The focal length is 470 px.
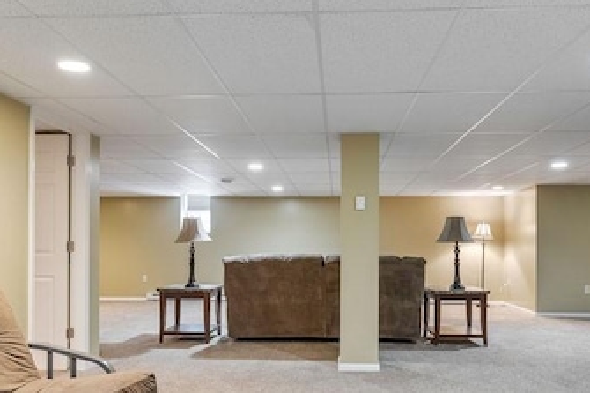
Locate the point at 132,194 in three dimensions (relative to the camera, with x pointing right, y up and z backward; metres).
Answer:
(-3.16, -0.02, -9.45)

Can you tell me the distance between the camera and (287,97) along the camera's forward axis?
3.41m

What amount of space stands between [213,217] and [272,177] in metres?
3.08

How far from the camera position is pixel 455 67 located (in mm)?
2832

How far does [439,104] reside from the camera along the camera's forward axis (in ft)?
11.6

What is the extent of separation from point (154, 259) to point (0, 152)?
21.3 ft

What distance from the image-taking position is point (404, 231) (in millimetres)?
9463

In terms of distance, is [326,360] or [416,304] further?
[416,304]

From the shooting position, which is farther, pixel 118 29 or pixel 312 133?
pixel 312 133

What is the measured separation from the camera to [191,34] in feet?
8.07

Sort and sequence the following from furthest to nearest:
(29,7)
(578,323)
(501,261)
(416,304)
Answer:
(501,261) > (578,323) > (416,304) > (29,7)

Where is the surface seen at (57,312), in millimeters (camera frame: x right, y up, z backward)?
(-2141, -1069, -4248)

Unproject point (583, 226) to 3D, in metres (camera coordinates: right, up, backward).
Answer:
(4.67, -0.51, -7.53)

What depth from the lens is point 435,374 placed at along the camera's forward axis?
3959 millimetres

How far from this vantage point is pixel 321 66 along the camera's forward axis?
2.84m

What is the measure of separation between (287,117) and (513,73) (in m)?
1.69

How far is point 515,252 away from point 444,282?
4.75ft

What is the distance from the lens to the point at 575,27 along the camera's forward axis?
2313 millimetres

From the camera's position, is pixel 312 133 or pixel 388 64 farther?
pixel 312 133

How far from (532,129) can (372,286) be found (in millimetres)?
1967

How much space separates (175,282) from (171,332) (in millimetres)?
3983

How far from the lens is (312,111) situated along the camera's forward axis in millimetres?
3742

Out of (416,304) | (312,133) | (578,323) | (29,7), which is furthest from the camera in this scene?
(578,323)
